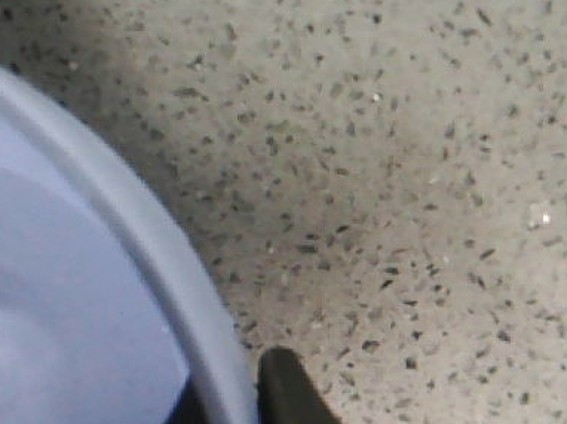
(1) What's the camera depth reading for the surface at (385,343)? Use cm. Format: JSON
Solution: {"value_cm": 15.2}
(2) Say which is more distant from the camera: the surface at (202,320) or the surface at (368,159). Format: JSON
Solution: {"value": "surface at (368,159)"}
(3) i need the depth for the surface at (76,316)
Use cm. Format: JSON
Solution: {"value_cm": 15.6}
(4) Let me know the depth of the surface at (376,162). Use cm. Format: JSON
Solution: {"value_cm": 15.0}
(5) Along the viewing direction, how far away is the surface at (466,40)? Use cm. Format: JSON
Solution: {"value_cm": 14.7}
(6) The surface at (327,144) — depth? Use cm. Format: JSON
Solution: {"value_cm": 15.1}
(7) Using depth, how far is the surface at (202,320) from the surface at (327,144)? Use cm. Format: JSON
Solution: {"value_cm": 5.1}
